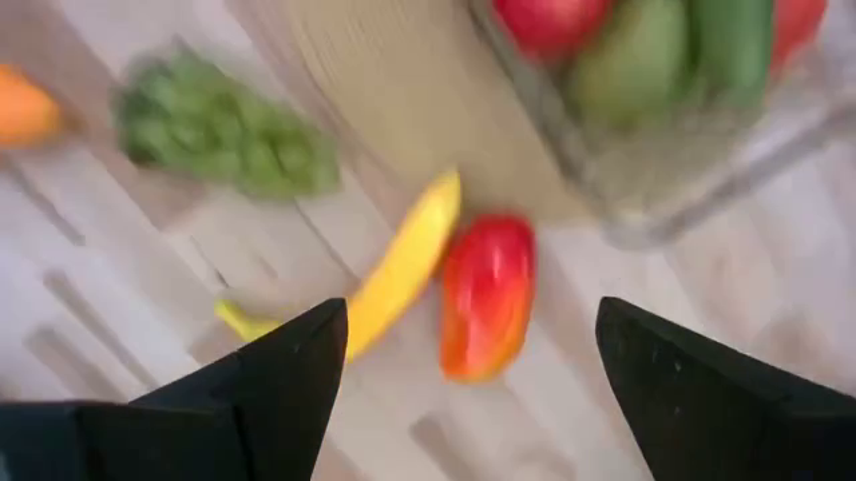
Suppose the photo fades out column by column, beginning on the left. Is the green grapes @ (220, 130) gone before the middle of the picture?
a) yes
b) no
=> a)
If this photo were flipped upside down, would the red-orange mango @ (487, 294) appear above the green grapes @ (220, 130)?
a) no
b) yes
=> b)
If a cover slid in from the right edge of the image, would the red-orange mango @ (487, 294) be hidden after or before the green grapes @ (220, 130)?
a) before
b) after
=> a)
